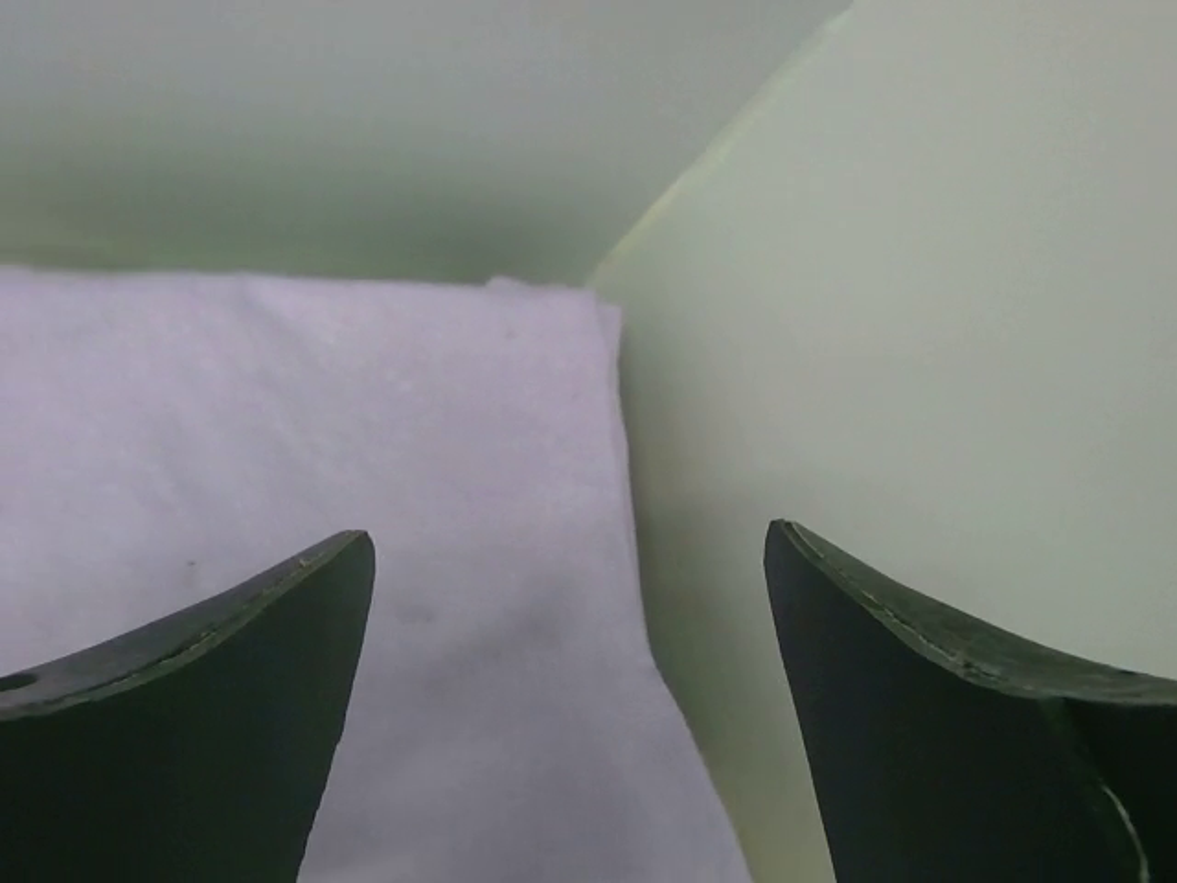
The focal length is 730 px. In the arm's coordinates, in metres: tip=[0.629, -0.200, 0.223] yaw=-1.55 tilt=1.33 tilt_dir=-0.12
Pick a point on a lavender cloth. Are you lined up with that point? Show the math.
Lavender cloth: pixel (370, 444)
Going straight down, the gripper lands at: (422, 623)
Gap right in the picture ≈ -0.023 m
Gap up in the picture ≈ 0.056 m
Picture right, in the arm's axes = (cos(yaw), sin(yaw)) = (cos(-1.55), sin(-1.55)) = (0.021, -1.000)
Picture up, in the arm's axes = (-sin(yaw), cos(yaw)) = (1.000, 0.021)
Move = gap right × picture right + gap up × picture up = -0.023 × (0.021, -1.000) + 0.056 × (1.000, 0.021) = (0.056, 0.024) m
Goal = tip + move = (0.629, -0.200) + (0.056, 0.024) = (0.685, -0.176) m
Distance to move = √(0.056² + 0.024²) = 0.061 m
Lined up (within 0.02 m)? 0.061 ≥ 0.02, so no
